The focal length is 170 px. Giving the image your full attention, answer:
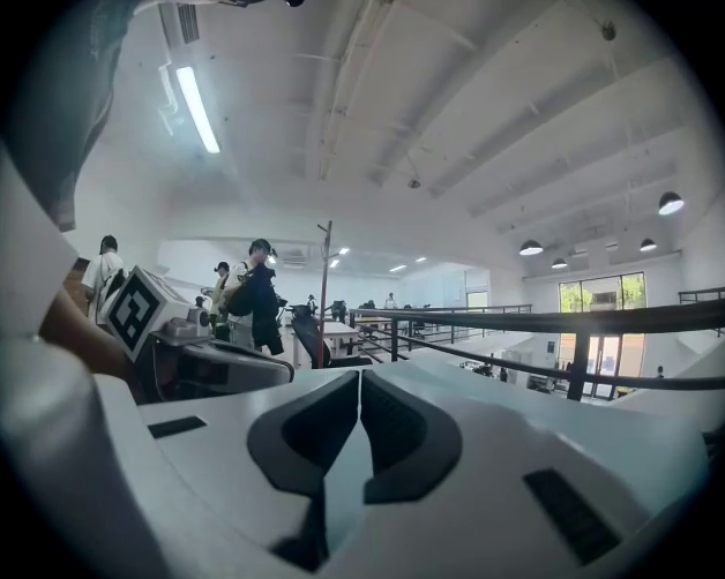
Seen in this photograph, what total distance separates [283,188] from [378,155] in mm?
1940

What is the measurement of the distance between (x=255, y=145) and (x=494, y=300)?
7.292 metres

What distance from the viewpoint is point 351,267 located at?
225.83 inches

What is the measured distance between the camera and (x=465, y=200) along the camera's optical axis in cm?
389.5

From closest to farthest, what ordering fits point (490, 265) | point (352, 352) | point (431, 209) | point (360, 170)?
point (352, 352) → point (360, 170) → point (431, 209) → point (490, 265)

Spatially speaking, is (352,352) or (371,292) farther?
(371,292)

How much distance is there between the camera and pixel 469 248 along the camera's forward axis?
4.416 metres

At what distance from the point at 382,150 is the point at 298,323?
318.6cm

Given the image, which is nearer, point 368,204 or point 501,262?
point 368,204

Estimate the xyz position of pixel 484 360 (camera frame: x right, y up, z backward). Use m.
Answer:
(0.651, -0.384, -0.786)

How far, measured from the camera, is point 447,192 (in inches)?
147.92

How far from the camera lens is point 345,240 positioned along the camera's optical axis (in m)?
3.397

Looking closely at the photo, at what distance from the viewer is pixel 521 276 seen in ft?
17.184

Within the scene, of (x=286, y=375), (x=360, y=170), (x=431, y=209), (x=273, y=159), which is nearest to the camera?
(x=286, y=375)

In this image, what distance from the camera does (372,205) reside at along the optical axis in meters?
3.541

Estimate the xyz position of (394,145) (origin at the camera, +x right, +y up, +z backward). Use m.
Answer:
(0.555, 2.527, -2.507)

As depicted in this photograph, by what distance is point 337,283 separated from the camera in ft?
18.806

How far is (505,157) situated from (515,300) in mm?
5063

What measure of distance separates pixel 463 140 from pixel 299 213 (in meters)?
3.345

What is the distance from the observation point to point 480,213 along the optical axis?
158.85 inches

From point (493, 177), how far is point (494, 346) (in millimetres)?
4367

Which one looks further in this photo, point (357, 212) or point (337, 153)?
point (357, 212)

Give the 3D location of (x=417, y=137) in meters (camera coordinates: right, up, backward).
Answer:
(0.868, 2.410, -2.159)
